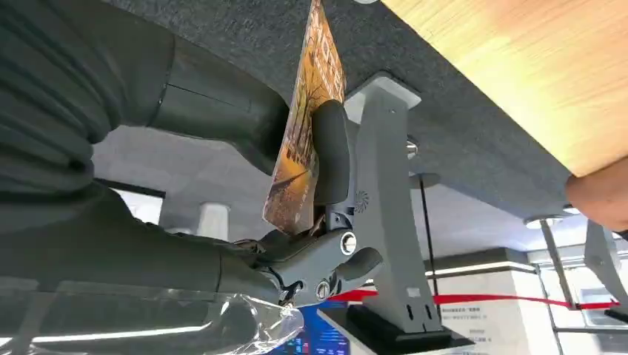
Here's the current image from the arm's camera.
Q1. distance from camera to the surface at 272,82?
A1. 1.37 meters

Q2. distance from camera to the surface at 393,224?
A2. 1.17 meters

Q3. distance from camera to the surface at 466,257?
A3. 4.97 meters

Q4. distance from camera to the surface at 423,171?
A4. 2.24 meters

